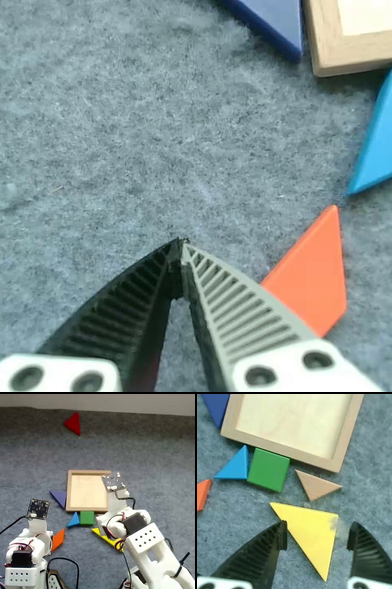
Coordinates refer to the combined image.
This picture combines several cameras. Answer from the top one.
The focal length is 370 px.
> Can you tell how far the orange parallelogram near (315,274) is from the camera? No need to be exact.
119 mm
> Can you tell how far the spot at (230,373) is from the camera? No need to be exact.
72 mm
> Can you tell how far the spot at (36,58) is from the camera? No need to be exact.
141 mm
